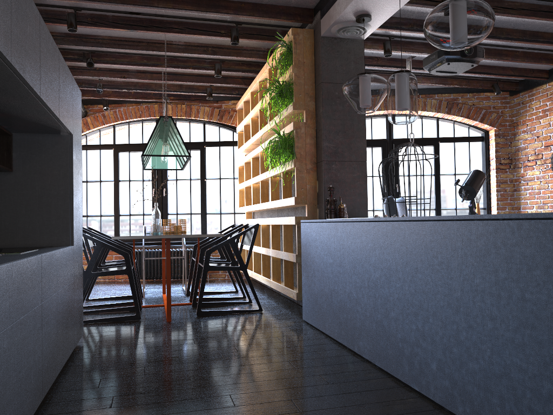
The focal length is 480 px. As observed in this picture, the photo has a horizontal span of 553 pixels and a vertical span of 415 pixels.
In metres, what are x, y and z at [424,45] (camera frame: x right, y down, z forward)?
(1.59, -1.77, 5.14)

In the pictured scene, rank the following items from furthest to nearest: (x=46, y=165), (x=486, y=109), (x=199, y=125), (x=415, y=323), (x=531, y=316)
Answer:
(x=199, y=125) → (x=486, y=109) → (x=46, y=165) → (x=415, y=323) → (x=531, y=316)

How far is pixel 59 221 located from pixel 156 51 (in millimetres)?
2532

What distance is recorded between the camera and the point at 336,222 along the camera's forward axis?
127 inches

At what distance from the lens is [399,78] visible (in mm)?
3062

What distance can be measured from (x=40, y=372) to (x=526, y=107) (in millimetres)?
6699

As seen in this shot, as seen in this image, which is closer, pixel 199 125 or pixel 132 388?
pixel 132 388

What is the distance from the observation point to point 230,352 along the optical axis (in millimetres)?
3064

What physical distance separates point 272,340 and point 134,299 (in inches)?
56.8

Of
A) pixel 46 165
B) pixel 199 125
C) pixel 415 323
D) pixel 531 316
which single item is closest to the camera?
pixel 531 316

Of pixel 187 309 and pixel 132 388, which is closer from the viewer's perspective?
pixel 132 388

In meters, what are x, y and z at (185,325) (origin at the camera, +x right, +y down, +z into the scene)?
(-0.74, 0.94, 3.90)

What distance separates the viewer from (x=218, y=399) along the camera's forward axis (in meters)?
2.25

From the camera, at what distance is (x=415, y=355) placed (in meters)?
2.28

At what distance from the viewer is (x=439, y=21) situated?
2480 mm

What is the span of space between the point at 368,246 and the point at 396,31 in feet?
8.72

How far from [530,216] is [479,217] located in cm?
25

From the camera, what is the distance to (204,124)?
721cm

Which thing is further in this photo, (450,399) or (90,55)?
(90,55)

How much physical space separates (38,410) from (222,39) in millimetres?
3898

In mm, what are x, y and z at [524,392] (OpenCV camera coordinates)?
(837, 615, 1619)

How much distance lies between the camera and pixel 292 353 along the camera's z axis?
3.01 m

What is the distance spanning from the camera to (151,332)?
369 cm
